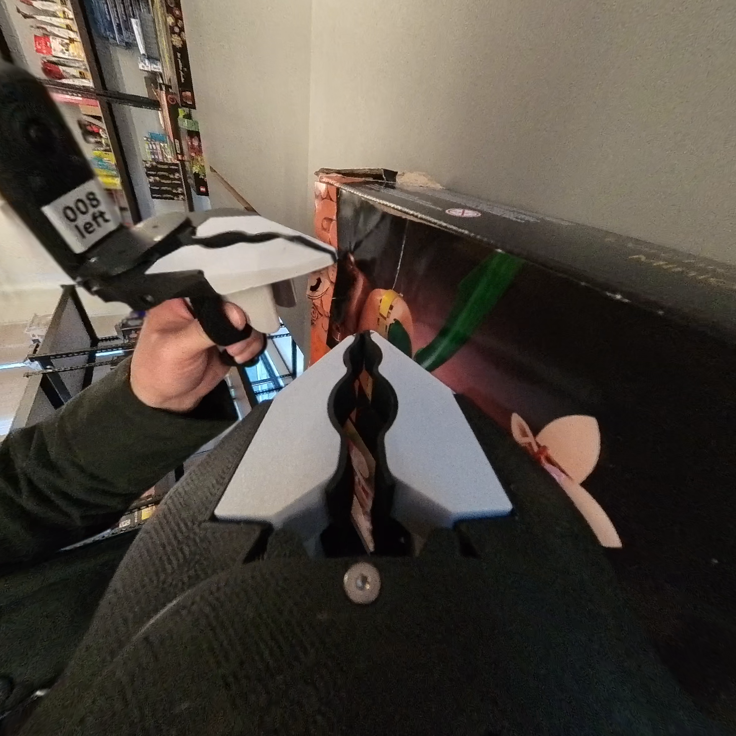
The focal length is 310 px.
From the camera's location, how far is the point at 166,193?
10.381 feet

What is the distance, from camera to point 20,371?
2.676 m

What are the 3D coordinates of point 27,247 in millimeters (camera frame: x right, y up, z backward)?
(-3611, 1281, -3270)

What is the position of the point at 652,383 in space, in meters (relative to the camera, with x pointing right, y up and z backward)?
(0.049, -0.003, -0.053)

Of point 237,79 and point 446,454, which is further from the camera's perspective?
point 237,79

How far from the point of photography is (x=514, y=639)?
44 mm

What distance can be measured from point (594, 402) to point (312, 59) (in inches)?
13.40

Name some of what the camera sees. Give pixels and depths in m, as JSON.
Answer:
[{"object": "glossy black box", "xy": [557, 318], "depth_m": 0.066}]

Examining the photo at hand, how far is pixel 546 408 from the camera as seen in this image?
0.071 metres

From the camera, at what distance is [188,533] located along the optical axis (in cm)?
6.1

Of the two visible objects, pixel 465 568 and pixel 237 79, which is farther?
pixel 237 79

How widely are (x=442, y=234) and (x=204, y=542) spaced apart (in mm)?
94

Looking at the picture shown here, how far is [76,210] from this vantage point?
0.178m

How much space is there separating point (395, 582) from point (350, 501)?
136 millimetres

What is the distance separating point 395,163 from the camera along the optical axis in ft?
0.632

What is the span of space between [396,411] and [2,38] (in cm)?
460.6

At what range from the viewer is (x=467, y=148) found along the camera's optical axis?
14.6 cm

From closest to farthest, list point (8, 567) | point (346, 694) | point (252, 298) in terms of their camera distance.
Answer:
1. point (346, 694)
2. point (252, 298)
3. point (8, 567)
